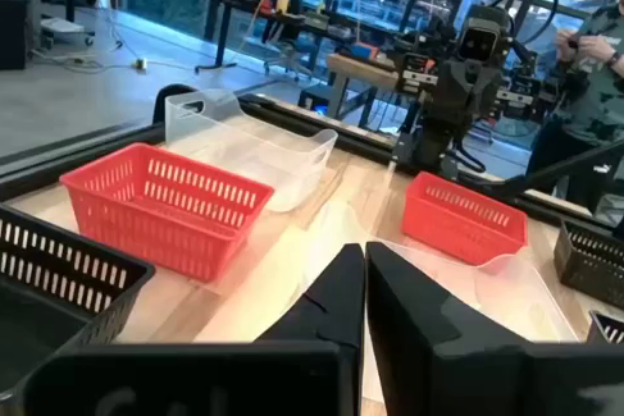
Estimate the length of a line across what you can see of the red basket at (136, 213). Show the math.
True size ≈ 15.8 cm
Opposite edges: (65, 174), (246, 237)
Apparent size = sqrt((246 - 65)^2 + (237 - 174)^2) = 192 px
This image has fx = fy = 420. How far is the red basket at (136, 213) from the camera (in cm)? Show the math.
Distance from the camera = focal length * true size / apparent size = 420 * 15.8 / 192 = 34.6 cm
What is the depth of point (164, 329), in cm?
29.8
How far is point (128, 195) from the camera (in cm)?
42.4
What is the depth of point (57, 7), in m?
4.25
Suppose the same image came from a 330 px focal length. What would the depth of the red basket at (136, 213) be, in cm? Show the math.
Distance from the camera = focal length * true size / apparent size = 330 * 15.8 / 192 = 27.2 cm
